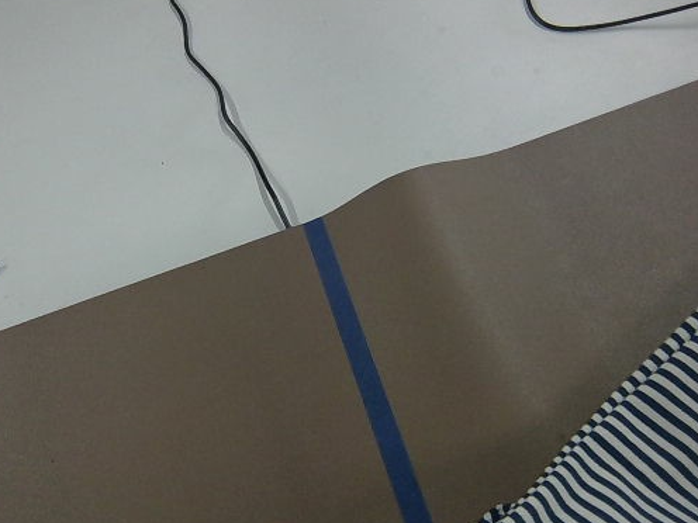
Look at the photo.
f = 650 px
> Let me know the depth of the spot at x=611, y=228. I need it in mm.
around 293 millimeters
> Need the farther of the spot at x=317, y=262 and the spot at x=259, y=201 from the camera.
the spot at x=259, y=201
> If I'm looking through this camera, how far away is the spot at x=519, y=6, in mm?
around 516 millimeters
